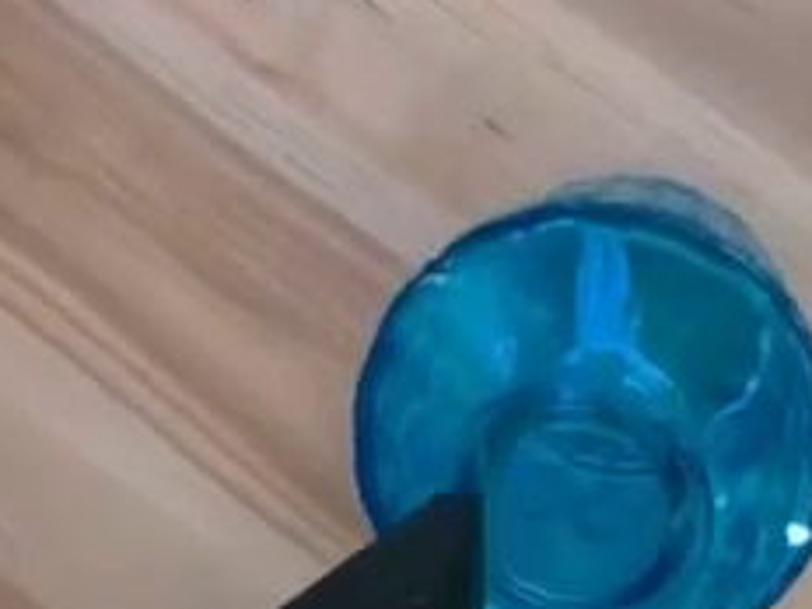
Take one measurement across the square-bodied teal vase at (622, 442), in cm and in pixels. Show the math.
Physical size: about 5.4 cm
Edge pixels: (444, 253), (773, 602)
Size in the image = sqrt((773 - 444)^2 + (602 - 253)^2) = 480 px
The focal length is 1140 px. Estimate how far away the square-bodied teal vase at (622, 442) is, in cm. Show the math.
Distance = focal length * physical size / size in the image = 1140 * 5.4 / 480 = 12.8 cm
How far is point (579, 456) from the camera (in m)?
0.12
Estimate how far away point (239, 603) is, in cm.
24.6
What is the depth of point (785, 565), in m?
0.13
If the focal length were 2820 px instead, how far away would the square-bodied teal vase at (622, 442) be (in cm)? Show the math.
Distance = focal length * physical size / size in the image = 2820 * 5.4 / 480 = 31.7 cm
